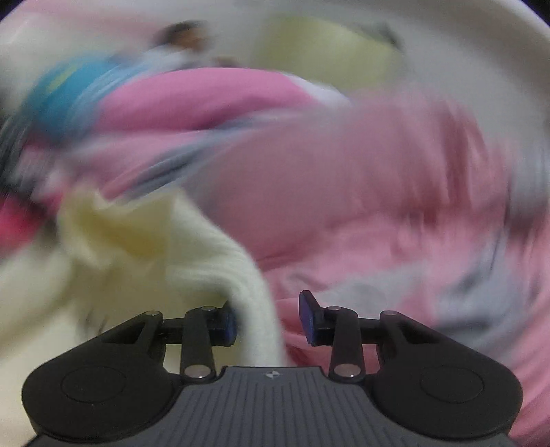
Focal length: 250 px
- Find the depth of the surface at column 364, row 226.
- Depth: 25.4 centimetres.
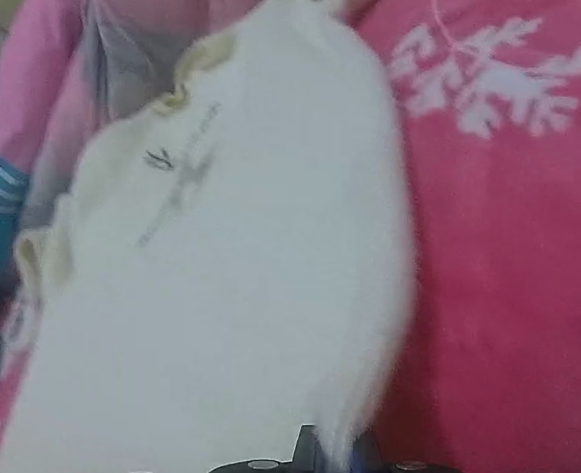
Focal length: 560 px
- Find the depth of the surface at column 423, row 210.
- Depth: 20.6 centimetres.
